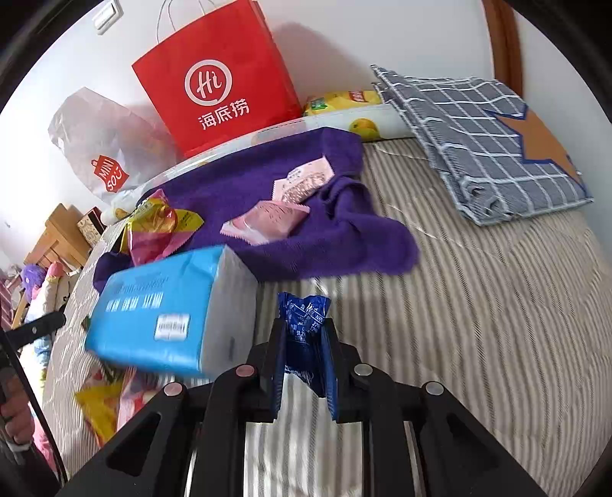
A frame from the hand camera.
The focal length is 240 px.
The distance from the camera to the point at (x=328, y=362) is 3 inches.
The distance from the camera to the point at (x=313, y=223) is 8 inches.
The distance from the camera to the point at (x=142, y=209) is 9 inches.
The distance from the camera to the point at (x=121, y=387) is 5 inches.
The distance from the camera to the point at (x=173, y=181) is 13 inches.
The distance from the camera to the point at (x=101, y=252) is 14 inches.
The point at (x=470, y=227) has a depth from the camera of 7 inches.
